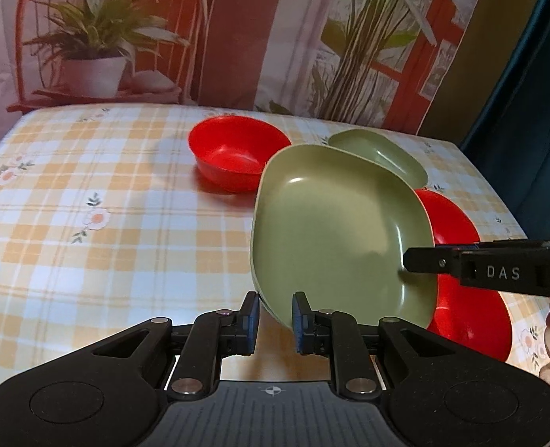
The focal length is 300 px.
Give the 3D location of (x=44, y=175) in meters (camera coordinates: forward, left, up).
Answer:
(0.270, 0.272, 0.058)

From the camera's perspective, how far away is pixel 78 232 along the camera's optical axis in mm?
234

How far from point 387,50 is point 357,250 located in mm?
431

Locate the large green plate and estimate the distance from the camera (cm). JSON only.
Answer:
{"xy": [331, 230], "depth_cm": 20.5}

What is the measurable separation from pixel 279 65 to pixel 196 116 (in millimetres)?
179

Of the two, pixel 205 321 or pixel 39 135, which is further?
pixel 39 135

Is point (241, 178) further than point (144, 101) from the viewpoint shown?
No

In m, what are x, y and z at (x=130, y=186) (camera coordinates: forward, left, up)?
(0.287, 0.152, 0.039)

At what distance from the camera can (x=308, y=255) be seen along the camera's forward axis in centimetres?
19.2

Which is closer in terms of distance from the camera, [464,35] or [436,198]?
[436,198]

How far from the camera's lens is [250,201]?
304 mm

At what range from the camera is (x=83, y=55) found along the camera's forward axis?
1.242 feet

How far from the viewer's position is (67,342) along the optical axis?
0.551 ft

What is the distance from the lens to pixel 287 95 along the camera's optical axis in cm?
51.5

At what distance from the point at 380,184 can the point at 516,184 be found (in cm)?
46.7

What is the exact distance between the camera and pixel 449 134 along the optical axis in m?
0.632

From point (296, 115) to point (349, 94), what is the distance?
0.363 ft

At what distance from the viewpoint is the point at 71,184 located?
0.271 meters

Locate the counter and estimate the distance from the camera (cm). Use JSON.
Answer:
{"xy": [81, 199], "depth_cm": 26.1}
